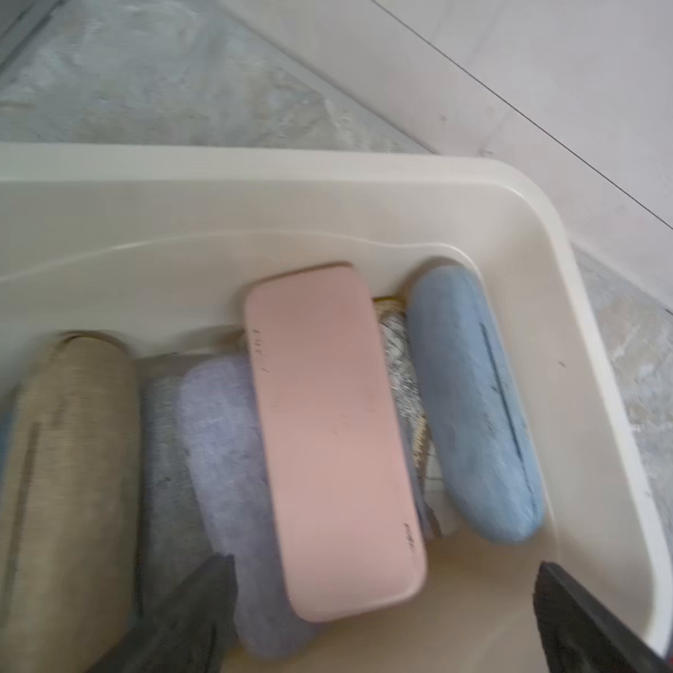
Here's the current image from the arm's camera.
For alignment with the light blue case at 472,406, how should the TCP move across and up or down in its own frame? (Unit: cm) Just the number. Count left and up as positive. -4.7, -3.4
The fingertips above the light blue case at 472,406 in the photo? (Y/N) N
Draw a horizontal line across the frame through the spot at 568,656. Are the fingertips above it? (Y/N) Y
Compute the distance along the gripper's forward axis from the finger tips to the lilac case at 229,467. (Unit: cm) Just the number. 9.6
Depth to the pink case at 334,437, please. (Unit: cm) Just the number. 19.3
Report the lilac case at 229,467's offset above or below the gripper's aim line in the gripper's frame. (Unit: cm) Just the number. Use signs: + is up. -5.8
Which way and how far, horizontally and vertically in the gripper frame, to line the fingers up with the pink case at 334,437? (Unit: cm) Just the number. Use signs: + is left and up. 2.8, -3.5
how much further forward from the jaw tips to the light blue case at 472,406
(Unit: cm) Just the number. 11.5
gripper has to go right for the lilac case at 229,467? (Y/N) N
